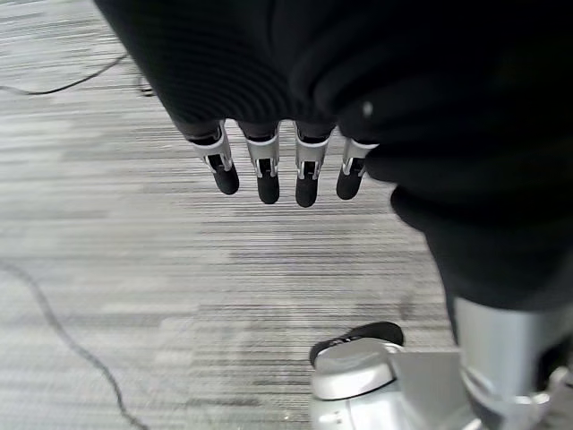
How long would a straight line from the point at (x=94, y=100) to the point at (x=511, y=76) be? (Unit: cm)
About 121.2 centimeters.

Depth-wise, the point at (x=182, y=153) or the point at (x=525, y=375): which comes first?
The point at (x=525, y=375).

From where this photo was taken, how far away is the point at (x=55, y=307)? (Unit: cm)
About 67.3 centimeters.

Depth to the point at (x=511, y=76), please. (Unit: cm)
About 5.0 centimeters.

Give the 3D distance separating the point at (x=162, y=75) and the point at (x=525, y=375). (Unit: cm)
About 14.2 centimeters.

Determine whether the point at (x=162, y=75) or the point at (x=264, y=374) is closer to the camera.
The point at (x=162, y=75).

